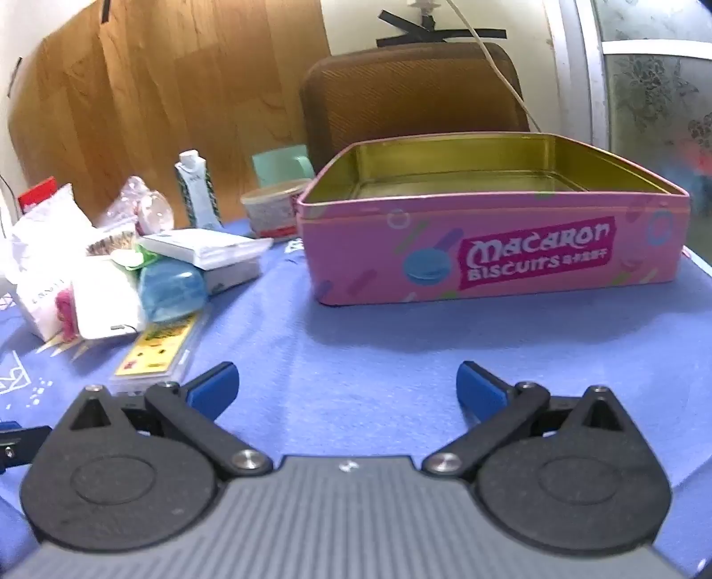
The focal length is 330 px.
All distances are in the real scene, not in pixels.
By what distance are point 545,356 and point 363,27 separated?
0.502 m

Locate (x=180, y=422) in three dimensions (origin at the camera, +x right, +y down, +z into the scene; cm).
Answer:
(-3.8, 3.2, 6.5)

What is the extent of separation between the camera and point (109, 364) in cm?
21.1

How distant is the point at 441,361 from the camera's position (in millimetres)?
177

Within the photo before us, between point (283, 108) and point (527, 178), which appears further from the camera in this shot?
point (283, 108)

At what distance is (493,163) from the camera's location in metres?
0.404

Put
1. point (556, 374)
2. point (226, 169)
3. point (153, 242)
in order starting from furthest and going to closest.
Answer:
1. point (226, 169)
2. point (153, 242)
3. point (556, 374)

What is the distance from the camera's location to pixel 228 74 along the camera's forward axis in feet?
1.422

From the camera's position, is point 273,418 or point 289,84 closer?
point 273,418

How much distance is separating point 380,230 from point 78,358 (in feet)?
0.920

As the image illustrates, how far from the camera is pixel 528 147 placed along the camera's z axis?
0.375 meters

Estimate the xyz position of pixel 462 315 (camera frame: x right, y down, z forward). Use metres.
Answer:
(0.075, 0.020, 0.205)

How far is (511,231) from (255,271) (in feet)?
0.714

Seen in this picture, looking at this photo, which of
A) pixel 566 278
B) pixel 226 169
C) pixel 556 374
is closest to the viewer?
pixel 556 374

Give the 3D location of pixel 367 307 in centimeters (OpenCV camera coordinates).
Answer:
(1.4, 1.6, 23.1)

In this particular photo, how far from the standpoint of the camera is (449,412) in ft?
0.489

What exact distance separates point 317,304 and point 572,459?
8.23 inches

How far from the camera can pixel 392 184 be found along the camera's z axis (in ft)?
1.427

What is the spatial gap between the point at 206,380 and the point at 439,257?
148 millimetres

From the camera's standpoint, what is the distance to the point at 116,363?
21.2cm

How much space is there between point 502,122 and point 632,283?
0.353m

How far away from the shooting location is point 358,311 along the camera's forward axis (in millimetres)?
230
